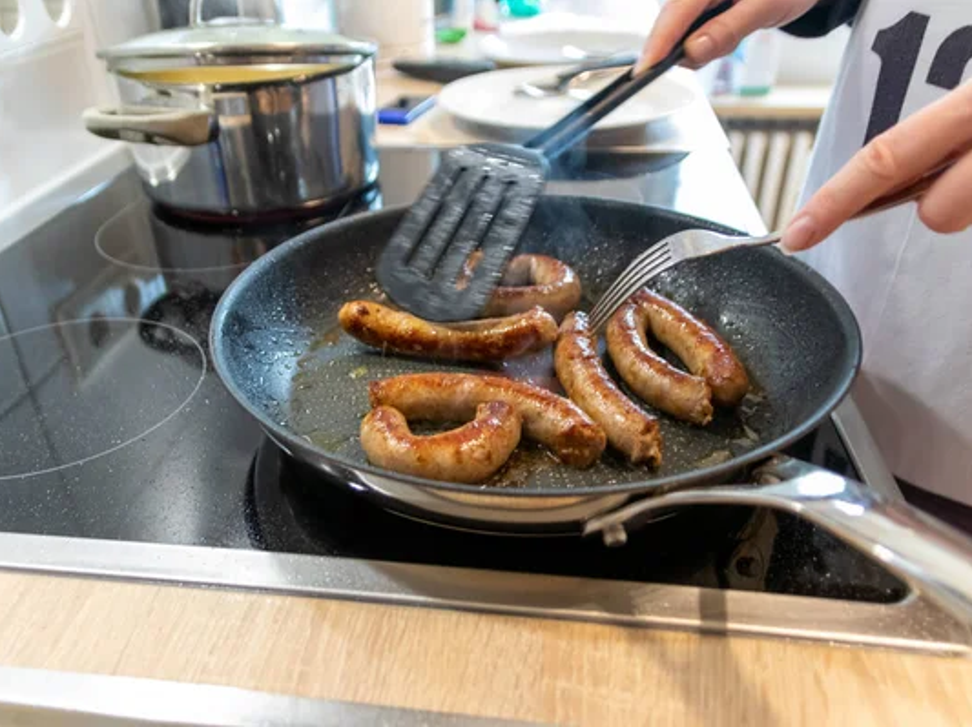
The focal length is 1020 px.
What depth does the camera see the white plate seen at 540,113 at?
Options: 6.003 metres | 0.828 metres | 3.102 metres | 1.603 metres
0.828 metres
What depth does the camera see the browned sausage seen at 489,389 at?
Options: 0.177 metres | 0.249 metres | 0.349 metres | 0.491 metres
0.491 metres
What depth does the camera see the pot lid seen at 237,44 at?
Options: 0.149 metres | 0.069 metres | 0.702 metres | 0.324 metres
0.702 metres
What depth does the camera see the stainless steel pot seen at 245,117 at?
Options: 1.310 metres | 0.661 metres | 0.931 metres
0.661 metres
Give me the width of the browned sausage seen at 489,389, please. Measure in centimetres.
2.6 centimetres
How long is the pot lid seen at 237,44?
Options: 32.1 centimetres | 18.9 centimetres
18.9 centimetres
